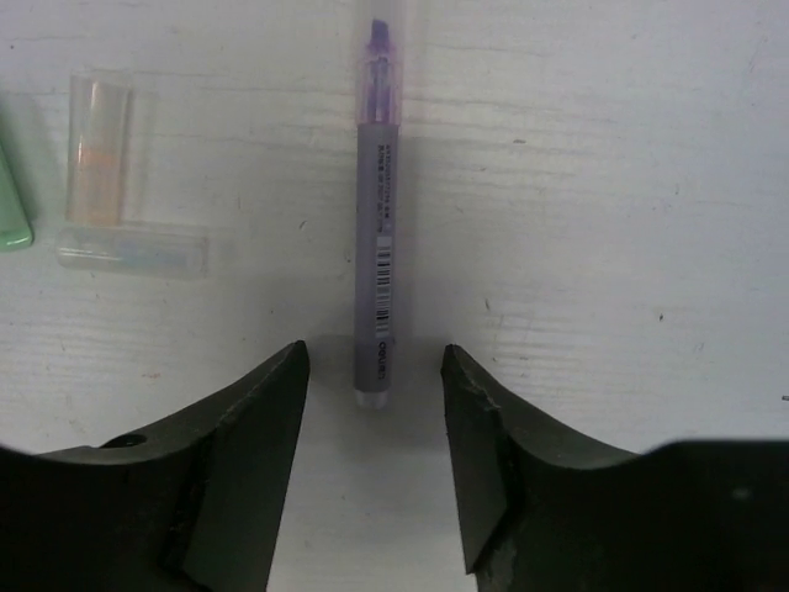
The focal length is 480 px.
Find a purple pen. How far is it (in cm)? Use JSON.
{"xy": [379, 99], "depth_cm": 13.2}
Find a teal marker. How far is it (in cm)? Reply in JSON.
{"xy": [15, 228], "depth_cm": 13.9}
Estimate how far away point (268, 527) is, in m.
0.103
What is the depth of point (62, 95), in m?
0.133
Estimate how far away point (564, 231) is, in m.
0.141
